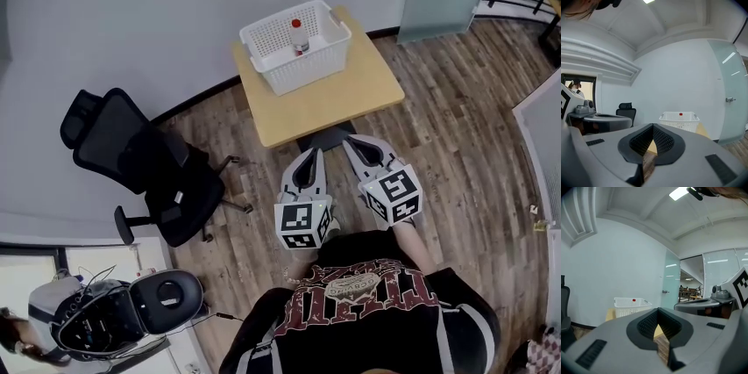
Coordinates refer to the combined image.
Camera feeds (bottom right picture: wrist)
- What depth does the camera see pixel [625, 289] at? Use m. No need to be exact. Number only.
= 1.0
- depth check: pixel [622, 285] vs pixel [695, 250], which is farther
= pixel [695, 250]
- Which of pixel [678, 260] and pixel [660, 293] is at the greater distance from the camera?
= pixel [678, 260]
